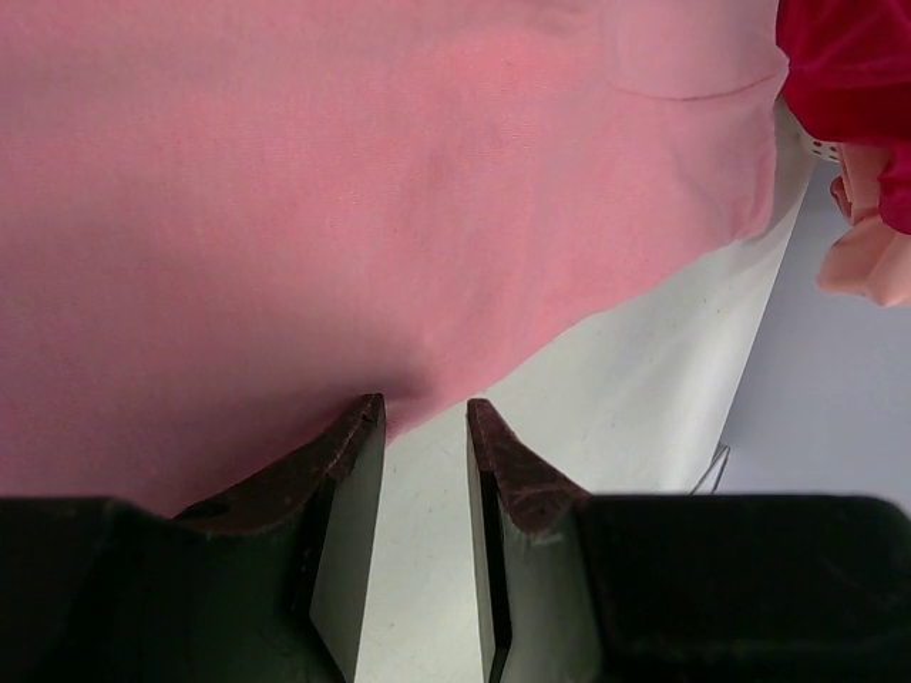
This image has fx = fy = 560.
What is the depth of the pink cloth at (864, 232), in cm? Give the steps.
Actual span ≈ 9.7 cm
Opposite edges: (864, 147), (864, 295)
Span in pixels = 295 - 147 = 148 px
Depth = focal length * actual span / span in pixels = 560 * 9.7 / 148 = 36.7 cm
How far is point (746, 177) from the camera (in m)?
0.268
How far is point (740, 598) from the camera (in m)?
0.031
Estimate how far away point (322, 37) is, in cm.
10.3
